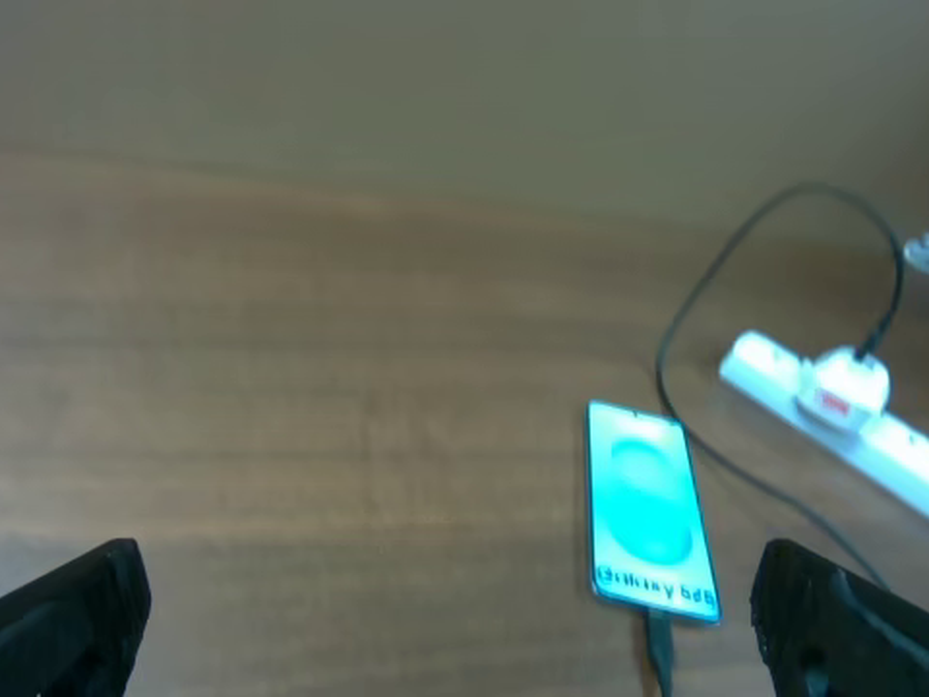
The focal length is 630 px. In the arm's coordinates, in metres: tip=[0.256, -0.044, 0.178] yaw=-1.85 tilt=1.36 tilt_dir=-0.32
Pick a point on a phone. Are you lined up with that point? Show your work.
Phone: at (653, 570)
Going straight down, the gripper lands: below the picture
Gap right in the picture ≈ 0.149 m
Gap up in the picture ≈ 0.136 m
Picture right, in the arm's axes = (cos(yaw), sin(yaw)) = (cos(-1.85), sin(-1.85)) = (-0.276, -0.961)
Picture up, in the arm's axes = (-sin(yaw), cos(yaw)) = (0.961, -0.276)
Move = gap right × picture right + gap up × picture up = 0.149 × (-0.276, -0.961) + 0.136 × (0.961, -0.276) = (0.090, -0.181) m
Goal = tip + move = (0.256, -0.044) + (0.090, -0.181) = (0.346, -0.225) m
Distance to move = √(0.090² + (-0.181)²) = 0.202 m
Lined up (within 0.02 m)? 0.202 ≥ 0.02, so no
